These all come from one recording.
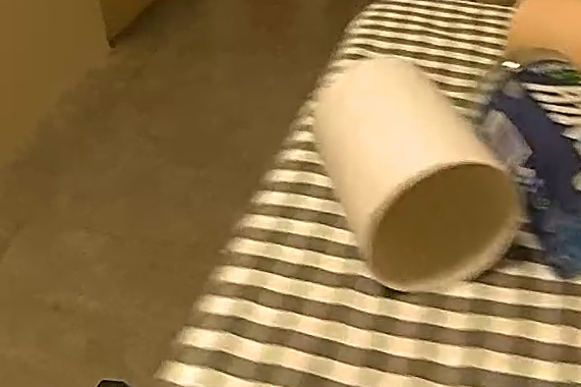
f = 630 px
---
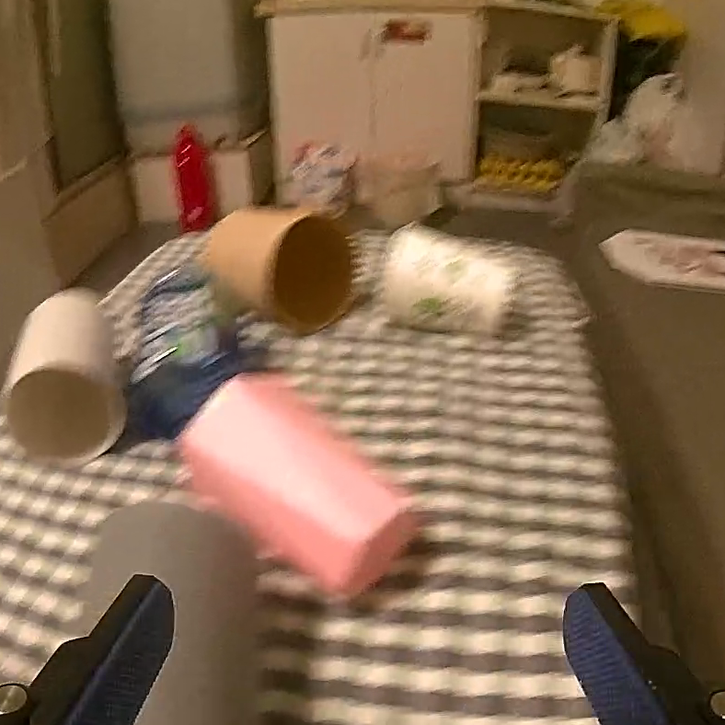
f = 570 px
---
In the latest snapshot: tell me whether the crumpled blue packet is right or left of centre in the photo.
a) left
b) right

a

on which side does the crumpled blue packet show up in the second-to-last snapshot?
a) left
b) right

b

